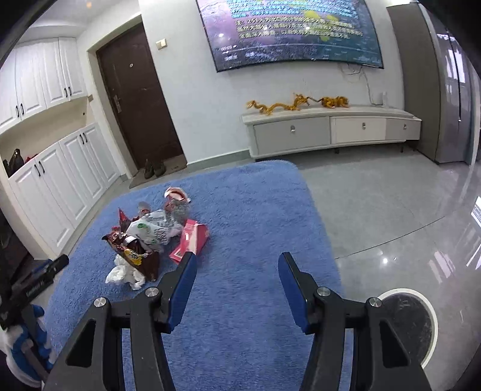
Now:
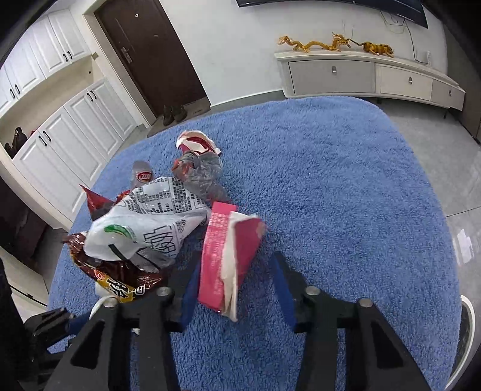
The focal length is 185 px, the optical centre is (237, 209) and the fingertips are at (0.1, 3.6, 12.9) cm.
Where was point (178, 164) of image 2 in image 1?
[168, 204]
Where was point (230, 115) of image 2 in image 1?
[198, 177]
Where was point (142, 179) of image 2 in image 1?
[144, 213]
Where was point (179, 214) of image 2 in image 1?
[168, 227]
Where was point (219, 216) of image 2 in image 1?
[189, 225]
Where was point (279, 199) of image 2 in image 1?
[217, 222]
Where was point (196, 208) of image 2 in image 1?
[176, 225]
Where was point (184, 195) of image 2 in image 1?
[171, 219]
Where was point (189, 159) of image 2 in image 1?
[174, 201]
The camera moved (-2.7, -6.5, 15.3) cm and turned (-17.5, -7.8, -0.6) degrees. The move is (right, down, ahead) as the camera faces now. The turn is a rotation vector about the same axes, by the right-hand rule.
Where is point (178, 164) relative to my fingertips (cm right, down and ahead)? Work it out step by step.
Same point in image 1: (168, 204)
Lens distortion: small
Without the rotation = (168, 204) rotated by (17.5, 7.8, 0.6) degrees = (193, 146)
Parallax in y = 146 - 164 = -18 px
Pixels from centre = 146 - 209 = -63 px
Depth = (focal length * move down - pixels from centre * move ahead) / parallax = (185 * (-6.5) - (-63) * 15.3) / (-18) = (-1202.5 - (-963.9)) / (-18) = -238.6 / (-18) = 13.3 cm
Right of the camera ≈ -4.5 cm
Down from the camera ≈ -3.5 cm
Offset = (right, down, depth) - fingertips = (-4.5, -3.5, 13.3) - (0.1, 3.6, 12.9) = (-4.6, -7.1, 0.4) cm
Would closing now pinch that exact spot? no
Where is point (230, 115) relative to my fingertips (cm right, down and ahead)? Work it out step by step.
Same point in image 1: (198, 177)
Lens distortion: small
Without the rotation = (198, 177) rotated by (17.5, 7.8, 0.6) degrees = (222, 114)
Parallax in x = 222 - 230 = -8 px, too small to triangulate
Estimated depth ≈ 26.4 cm
Right of the camera ≈ -1.1 cm
Down from the camera ≈ -14.8 cm
Offset = (right, down, depth) - fingertips = (-1.1, -14.8, 26.4) - (0.1, 3.6, 12.9) = (-1.2, -18.4, 13.5) cm
Would closing now pinch that exact spot? no
